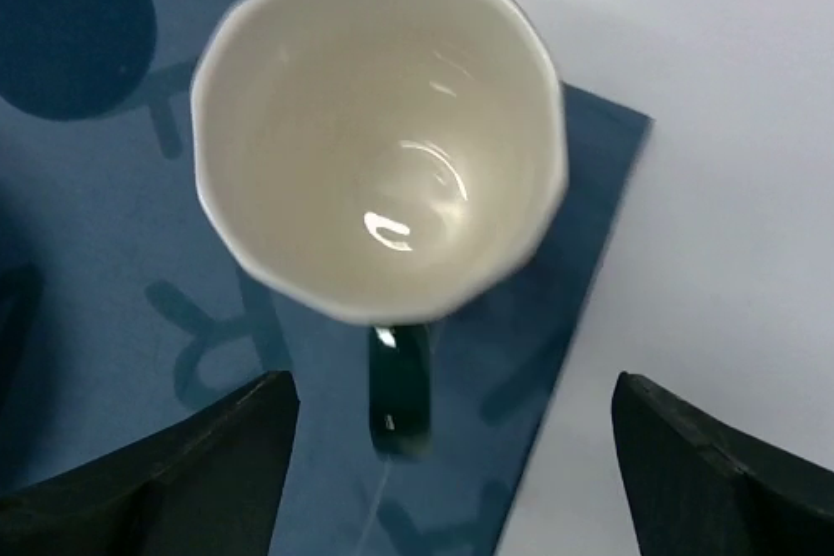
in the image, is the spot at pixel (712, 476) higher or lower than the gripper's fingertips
lower

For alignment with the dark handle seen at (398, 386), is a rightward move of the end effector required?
nope

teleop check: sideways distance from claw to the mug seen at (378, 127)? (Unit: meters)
left: 0.018 m

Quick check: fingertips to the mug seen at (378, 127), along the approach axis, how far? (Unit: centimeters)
5.6 cm

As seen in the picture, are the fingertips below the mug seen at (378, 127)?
yep

